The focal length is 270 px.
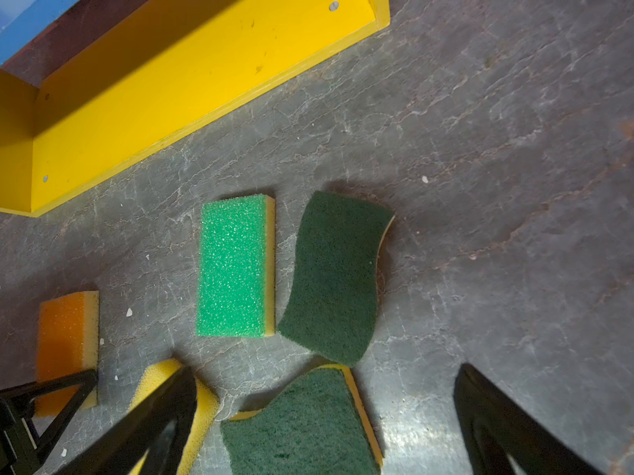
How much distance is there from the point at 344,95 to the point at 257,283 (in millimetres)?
176

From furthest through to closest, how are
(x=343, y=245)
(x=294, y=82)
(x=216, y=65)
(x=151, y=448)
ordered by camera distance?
(x=216, y=65), (x=294, y=82), (x=343, y=245), (x=151, y=448)

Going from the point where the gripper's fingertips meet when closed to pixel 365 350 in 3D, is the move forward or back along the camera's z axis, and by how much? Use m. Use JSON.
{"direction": "forward", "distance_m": 0.092}

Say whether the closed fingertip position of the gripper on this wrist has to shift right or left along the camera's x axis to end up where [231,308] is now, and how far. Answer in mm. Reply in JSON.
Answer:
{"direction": "left", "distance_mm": 73}

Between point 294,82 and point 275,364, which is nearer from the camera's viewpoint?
point 275,364

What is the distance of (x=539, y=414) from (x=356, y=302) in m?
0.128

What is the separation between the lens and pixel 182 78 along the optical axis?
304mm

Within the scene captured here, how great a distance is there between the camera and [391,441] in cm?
19.2

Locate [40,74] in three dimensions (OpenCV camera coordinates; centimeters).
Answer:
(-45.4, -25.2, 43.9)

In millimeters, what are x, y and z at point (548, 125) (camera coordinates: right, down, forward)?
(164, -75, 184)

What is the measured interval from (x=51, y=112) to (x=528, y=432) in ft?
1.895

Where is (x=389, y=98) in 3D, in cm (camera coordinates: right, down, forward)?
(6.3, -11.3, 22.8)

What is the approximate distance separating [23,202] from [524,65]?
1.911ft

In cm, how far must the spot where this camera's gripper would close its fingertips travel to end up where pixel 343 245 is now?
11.2

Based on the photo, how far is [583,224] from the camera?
0.170m

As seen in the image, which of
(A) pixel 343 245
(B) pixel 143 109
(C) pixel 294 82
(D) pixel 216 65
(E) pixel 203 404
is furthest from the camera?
(B) pixel 143 109

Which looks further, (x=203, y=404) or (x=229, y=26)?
(x=229, y=26)

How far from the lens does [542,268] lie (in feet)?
0.574

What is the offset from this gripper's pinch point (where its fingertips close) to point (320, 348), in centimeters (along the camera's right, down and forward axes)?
(0.2, 2.6, 9.8)

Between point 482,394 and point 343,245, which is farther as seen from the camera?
point 343,245

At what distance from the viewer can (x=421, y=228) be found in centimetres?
20.5

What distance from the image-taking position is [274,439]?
7.79 inches

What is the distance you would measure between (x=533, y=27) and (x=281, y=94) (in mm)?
212

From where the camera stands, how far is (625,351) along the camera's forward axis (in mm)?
156

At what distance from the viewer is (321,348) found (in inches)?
7.62

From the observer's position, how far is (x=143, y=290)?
0.966 feet

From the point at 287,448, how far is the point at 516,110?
28.4 centimetres
